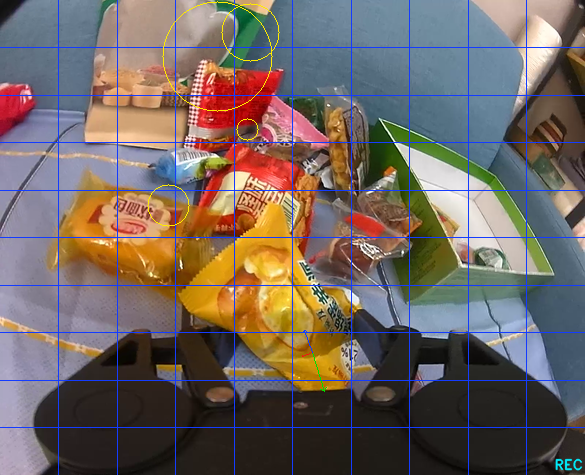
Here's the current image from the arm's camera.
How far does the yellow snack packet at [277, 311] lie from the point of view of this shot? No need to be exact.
~11 centimeters
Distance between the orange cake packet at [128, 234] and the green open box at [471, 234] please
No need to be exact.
~42 centimeters
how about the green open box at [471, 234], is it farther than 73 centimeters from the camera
no
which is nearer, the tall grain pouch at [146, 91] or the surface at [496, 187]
the tall grain pouch at [146, 91]
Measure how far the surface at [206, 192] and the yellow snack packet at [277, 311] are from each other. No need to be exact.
~13 centimeters
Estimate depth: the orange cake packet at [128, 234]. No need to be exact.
~12 centimeters
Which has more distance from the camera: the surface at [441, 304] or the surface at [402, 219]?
the surface at [441, 304]
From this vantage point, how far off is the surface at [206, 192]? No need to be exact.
~19 centimeters
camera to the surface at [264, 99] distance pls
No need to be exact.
~23 centimeters
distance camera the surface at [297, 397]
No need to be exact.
~6 centimeters
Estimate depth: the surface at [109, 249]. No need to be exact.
~11 centimeters
